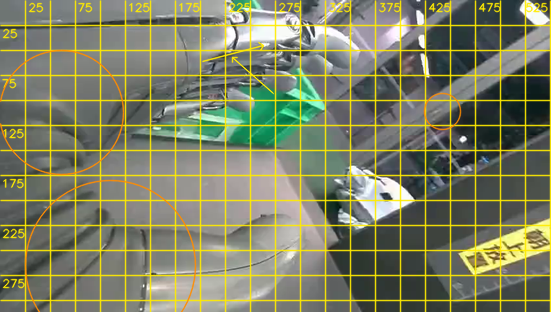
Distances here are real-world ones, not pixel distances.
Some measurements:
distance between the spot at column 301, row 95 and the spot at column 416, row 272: 9.5 inches
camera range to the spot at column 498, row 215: 10.7 inches
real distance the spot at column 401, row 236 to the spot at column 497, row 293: 3.8 inches
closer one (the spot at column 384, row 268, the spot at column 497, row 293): the spot at column 497, row 293
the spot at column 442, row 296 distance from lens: 11.6 inches
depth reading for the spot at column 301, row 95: 13.7 inches
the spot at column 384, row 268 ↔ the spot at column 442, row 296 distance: 2.4 inches
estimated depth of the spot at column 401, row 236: 12.5 inches
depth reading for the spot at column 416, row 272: 12.1 inches
